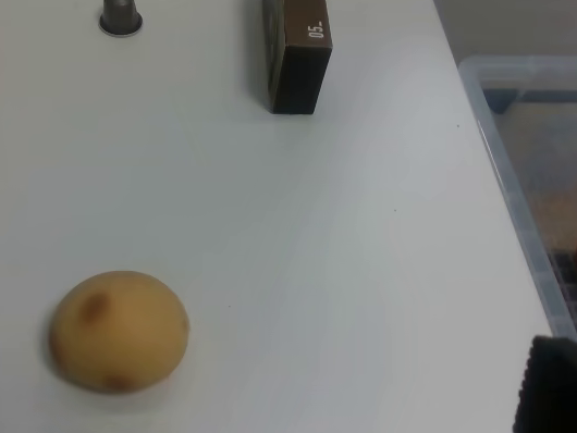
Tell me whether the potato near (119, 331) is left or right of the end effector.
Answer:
left
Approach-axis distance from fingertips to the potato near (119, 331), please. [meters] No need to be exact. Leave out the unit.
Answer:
0.20
